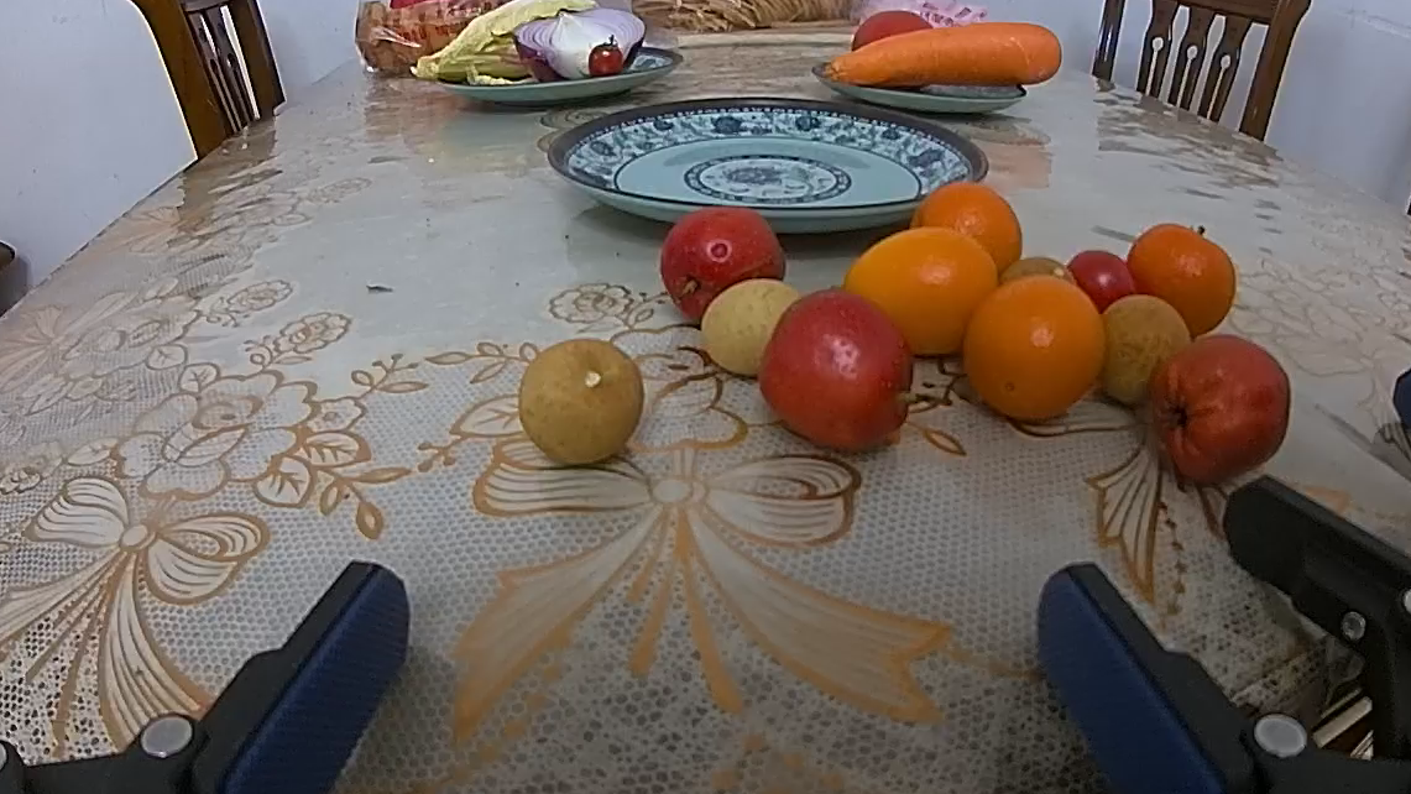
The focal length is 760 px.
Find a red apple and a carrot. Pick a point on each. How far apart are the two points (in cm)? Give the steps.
Red apple: at (721, 246), depth: about 18.8 cm
Carrot: at (988, 51), depth: about 43.9 cm
Difference in the image plane: about 24.3 cm
Depth difference = 43.9 - 18.8 = 25.1 cm
Total distance = sqrt(difference in the image plane^2 + depth difference^2) = sqrt(24.3^2 + 25.1^2) = 34.9 cm
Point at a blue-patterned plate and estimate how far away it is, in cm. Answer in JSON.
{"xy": [816, 168], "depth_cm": 31.3}
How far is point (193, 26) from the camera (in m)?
0.727
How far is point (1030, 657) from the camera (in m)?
0.108
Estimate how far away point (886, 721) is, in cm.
9.9
